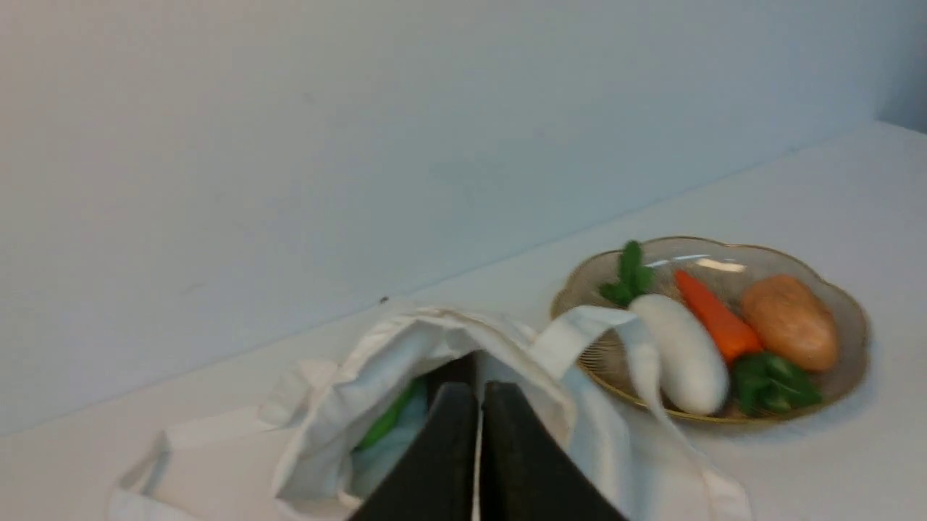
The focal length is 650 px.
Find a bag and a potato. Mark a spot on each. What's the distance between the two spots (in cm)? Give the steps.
Bag: at (326, 475), depth ~ 40.0 cm
Potato: at (786, 313), depth ~ 51.8 cm
Difference in the image plane ~ 35.0 cm
Depth difference = 51.8 - 40.0 = 11.8 cm
Distance = sqrt(difference in the image plane**2 + depth difference**2) = sqrt(35.0**2 + 11.8**2) = 36.9 cm
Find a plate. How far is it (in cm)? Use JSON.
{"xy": [728, 266], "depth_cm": 63.3}
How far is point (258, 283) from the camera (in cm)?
60.3
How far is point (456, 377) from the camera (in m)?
0.505
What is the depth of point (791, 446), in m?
0.481
